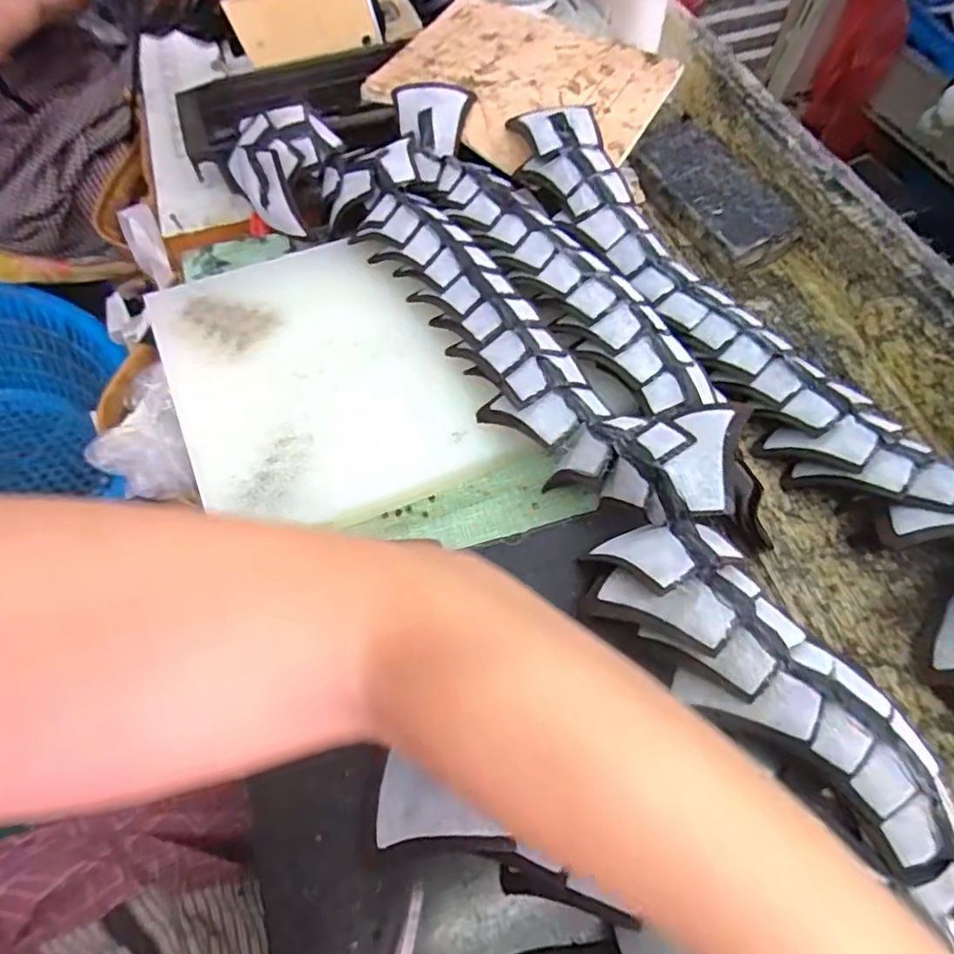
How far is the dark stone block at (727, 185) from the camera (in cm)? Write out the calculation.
Edge pixels: (642, 138), (781, 251)
True size ≈ 16.5 cm
Size in pixels = √((781 - 642)² + (251 - 138)²) = 179 px
Focal length ≈ 590 px
Distance = focal length × true size / size in pixels = 590 × 16.5 / 179 = 54.4 cm
